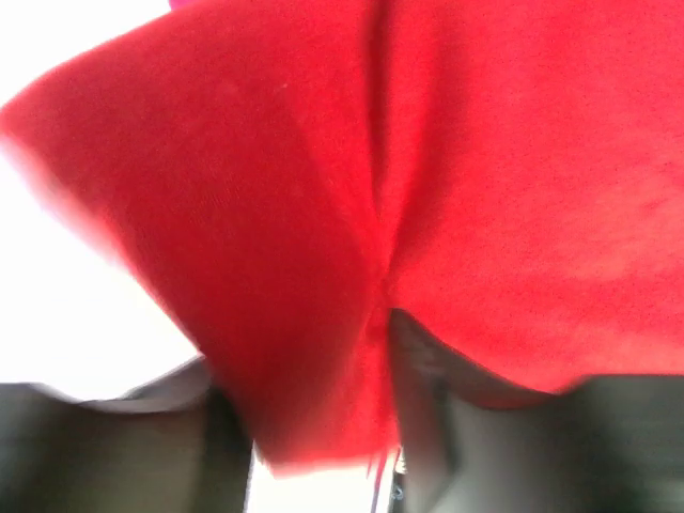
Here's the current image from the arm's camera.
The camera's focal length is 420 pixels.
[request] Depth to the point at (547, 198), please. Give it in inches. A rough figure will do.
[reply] 6 inches, roughly.
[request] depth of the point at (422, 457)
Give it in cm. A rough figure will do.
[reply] 9 centimetres.
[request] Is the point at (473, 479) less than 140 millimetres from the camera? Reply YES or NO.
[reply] YES
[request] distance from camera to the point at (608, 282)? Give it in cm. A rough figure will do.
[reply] It's about 17 centimetres away.
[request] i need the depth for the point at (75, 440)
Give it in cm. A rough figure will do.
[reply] 4 centimetres from the camera.
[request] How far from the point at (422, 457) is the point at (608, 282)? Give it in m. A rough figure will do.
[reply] 0.13 metres
